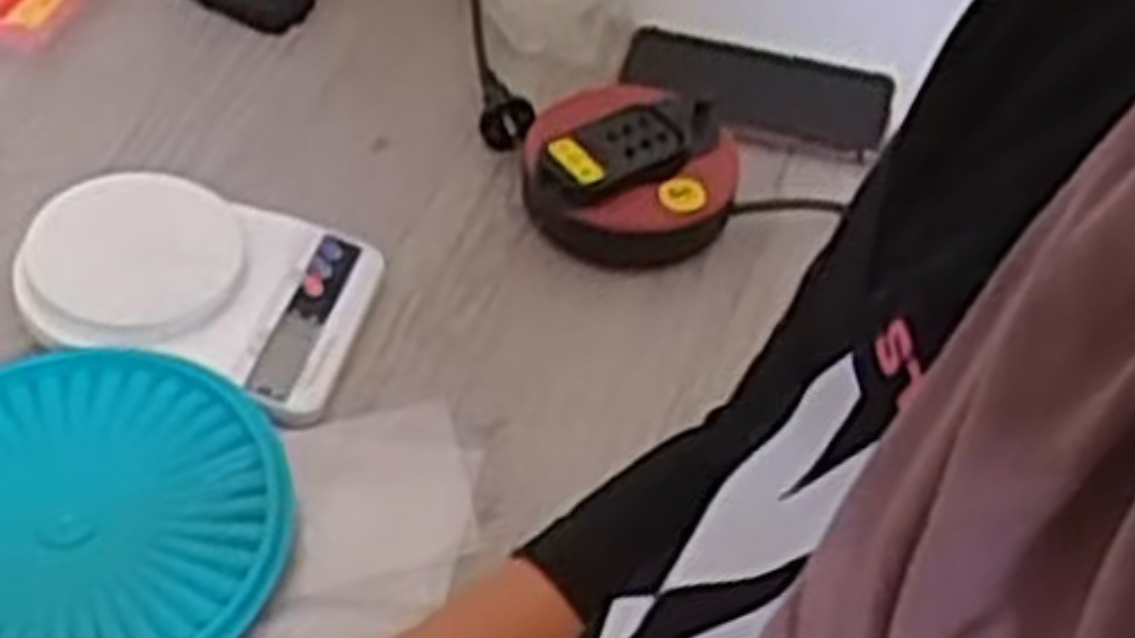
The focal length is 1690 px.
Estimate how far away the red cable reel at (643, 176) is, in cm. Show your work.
Edges: (520, 176), (740, 176)
Actual size: about 12.4 cm
Size in pixels = 740 - 520 = 220 px
Distance = focal length * actual size / size in pixels = 1690 * 12.4 / 220 = 95.3 cm
